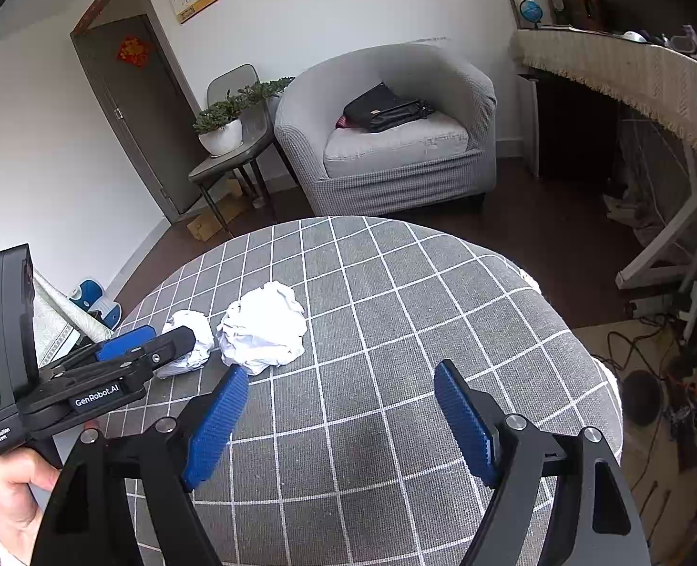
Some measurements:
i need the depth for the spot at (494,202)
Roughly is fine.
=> about 106 centimeters
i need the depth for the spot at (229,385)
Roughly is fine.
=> about 10 centimeters
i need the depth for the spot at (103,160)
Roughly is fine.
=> about 144 centimeters
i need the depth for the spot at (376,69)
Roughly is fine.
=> about 104 centimeters
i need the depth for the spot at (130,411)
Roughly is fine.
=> about 19 centimeters
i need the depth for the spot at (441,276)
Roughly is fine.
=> about 20 centimeters
